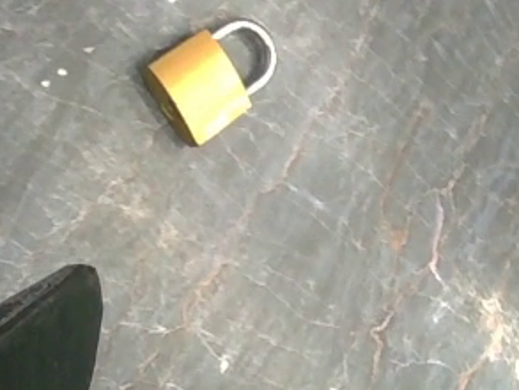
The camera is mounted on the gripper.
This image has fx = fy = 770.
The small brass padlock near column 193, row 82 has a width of 1.4 inches.
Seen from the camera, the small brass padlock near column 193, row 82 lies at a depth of 11.5 inches.
